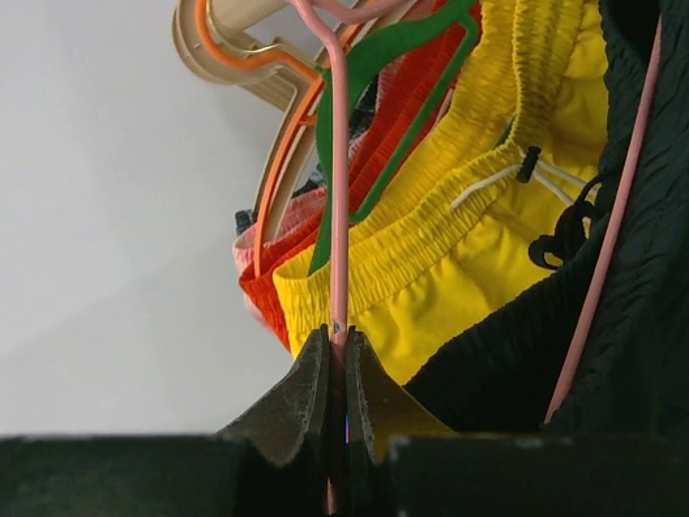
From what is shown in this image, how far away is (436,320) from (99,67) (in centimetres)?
43.2

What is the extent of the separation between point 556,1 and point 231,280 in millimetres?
494

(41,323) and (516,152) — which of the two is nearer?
(516,152)

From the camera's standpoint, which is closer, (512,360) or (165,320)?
(512,360)

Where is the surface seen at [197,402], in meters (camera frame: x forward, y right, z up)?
(0.757, -0.220, -0.216)

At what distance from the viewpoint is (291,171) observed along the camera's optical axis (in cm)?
38.2

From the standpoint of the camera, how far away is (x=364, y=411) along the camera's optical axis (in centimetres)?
8.7

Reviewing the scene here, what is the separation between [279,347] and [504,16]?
1.779 ft

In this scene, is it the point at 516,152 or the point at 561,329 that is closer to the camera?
the point at 561,329

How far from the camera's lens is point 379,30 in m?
0.320

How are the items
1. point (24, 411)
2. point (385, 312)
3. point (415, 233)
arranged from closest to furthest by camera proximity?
point (415, 233) < point (385, 312) < point (24, 411)

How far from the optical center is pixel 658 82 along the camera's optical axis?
7.72 inches

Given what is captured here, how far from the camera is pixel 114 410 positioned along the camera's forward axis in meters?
0.732

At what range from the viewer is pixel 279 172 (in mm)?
374

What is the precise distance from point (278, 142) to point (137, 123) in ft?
0.885

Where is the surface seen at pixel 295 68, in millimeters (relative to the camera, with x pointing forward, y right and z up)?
(347, -33, 128)

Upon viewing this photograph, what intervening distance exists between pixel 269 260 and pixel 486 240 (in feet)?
0.541

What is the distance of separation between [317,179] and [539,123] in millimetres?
166

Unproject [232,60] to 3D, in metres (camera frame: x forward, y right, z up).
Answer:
(0.328, -0.071, 0.126)

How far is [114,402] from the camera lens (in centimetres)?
72.5

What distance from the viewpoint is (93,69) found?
20.92 inches

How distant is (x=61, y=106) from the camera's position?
54.0 cm

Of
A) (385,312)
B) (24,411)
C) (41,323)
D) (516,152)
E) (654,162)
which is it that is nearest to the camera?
(654,162)
